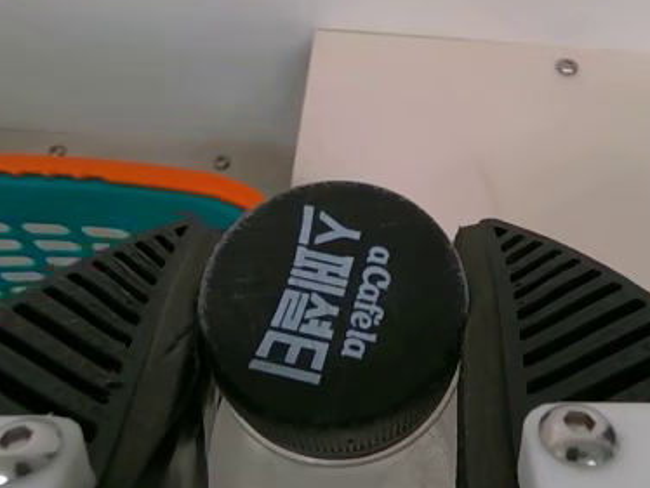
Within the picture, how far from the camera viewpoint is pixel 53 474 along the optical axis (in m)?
0.07

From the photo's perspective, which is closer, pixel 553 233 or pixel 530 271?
pixel 530 271

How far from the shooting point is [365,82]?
0.43m

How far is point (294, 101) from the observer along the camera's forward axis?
0.51 metres

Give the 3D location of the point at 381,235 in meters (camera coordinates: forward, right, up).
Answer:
(0.103, 0.009, 0.001)

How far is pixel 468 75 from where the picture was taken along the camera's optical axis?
0.43m

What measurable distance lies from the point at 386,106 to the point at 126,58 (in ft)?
0.66

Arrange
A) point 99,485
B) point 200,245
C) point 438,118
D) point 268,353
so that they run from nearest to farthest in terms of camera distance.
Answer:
point 99,485
point 268,353
point 200,245
point 438,118

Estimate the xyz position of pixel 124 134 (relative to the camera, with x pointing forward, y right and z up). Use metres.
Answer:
(0.575, -0.166, 0.092)

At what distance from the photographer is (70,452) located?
0.226 ft

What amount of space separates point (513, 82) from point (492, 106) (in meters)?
0.03

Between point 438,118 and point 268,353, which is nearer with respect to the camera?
point 268,353

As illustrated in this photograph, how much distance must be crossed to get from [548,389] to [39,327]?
0.07m

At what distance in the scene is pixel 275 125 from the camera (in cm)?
54.1

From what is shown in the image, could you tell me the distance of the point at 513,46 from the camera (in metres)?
0.44

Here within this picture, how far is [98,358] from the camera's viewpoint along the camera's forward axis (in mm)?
92

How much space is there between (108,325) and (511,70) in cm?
38.7

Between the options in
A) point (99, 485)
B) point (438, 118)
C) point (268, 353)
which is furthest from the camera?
point (438, 118)

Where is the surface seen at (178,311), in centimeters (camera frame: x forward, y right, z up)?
(9.9, -2.0, -0.9)

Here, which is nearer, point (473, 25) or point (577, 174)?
point (577, 174)

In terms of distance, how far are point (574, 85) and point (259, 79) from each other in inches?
8.79

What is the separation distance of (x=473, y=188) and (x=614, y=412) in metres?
0.33

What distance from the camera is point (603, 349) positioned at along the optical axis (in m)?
0.09
